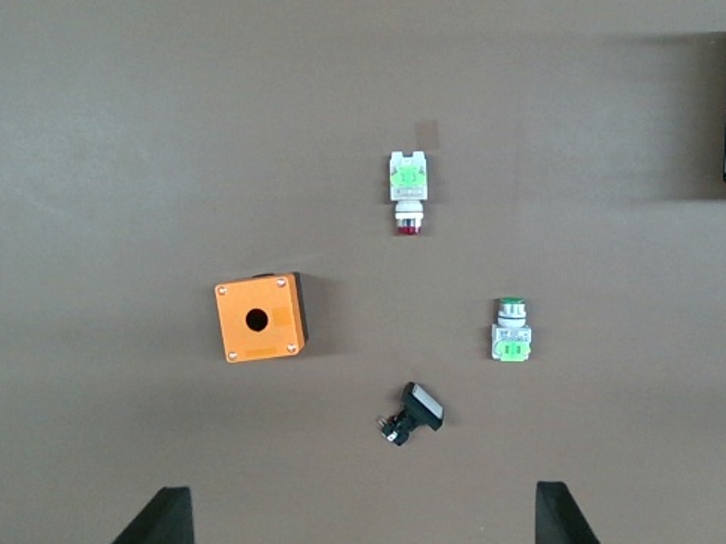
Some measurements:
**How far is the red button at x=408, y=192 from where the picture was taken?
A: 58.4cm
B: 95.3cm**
A

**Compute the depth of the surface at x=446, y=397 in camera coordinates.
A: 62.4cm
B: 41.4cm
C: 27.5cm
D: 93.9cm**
A

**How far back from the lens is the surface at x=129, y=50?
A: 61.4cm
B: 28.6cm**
A

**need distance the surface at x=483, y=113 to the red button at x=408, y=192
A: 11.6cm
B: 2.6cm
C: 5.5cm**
A

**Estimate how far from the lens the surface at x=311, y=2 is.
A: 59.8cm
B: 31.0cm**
A

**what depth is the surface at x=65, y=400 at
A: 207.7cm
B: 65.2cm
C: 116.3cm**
B

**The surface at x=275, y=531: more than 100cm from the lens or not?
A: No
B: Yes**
A

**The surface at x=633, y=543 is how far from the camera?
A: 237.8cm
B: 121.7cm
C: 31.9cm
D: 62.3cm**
D

